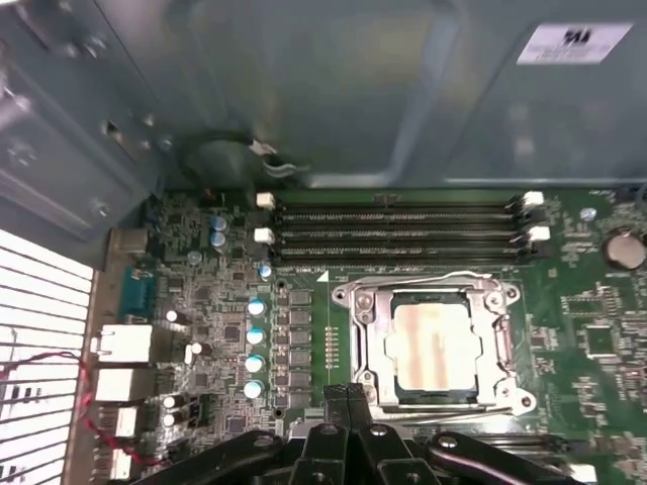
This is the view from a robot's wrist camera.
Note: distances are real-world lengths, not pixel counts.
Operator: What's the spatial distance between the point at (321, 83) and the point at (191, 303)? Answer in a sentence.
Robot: In the real scene, the point at (321, 83) and the point at (191, 303) are separated by 13.4 cm, point to point.
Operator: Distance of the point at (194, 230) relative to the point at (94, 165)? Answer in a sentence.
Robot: Taking depth into account, the point at (94, 165) and the point at (194, 230) are 8.6 cm apart.
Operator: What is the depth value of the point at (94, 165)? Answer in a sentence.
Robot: The estimated depth of the point at (94, 165) from the camera is 14.8 cm.
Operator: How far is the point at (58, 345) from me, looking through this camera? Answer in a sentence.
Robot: The point at (58, 345) lies at roughly 16.0 cm from the camera.
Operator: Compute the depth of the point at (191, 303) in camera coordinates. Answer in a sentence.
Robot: The estimated depth of the point at (191, 303) from the camera is 21.8 cm.
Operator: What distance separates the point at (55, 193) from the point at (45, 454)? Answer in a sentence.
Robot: The distance separating the point at (55, 193) and the point at (45, 454) is roughly 9.9 cm.
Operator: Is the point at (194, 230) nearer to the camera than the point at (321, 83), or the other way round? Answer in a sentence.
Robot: The point at (321, 83) and the point at (194, 230) differ in depth, and the closer of them is the point at (321, 83).
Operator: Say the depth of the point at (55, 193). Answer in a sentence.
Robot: The point at (55, 193) has a depth from the camera of 14.2 cm.
